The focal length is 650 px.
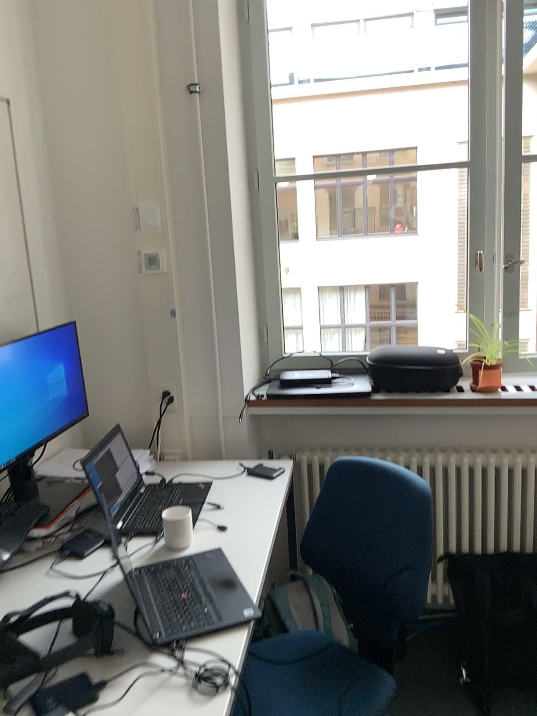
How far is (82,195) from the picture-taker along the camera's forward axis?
2347 millimetres

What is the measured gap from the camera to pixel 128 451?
2.32 meters

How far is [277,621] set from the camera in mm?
2154

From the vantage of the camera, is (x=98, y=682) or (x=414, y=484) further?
(x=414, y=484)

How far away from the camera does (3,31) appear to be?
2.07 meters

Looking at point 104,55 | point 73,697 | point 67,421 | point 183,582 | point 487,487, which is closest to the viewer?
point 73,697

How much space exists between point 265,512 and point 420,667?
973 mm

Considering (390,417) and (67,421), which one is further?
(390,417)

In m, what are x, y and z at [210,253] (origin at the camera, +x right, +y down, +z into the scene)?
(-0.21, -0.37, 2.31)

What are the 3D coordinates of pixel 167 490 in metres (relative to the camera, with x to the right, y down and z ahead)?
(-0.31, 0.41, 2.03)

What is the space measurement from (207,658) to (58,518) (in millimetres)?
777

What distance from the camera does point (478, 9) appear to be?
230 cm

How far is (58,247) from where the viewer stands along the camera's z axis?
2.37 m

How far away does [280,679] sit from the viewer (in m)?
1.68

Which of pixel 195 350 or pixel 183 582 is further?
pixel 195 350

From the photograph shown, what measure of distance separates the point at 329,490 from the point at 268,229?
1121mm

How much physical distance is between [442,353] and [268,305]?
2.31 ft

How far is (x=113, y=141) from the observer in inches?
89.2

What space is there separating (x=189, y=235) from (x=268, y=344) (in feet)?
1.93

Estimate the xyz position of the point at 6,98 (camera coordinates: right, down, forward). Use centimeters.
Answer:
(-83, -82, 204)

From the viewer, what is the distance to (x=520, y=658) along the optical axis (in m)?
2.23

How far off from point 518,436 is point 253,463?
0.99 meters

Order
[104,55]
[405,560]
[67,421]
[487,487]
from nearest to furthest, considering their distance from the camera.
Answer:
[405,560] → [67,421] → [104,55] → [487,487]
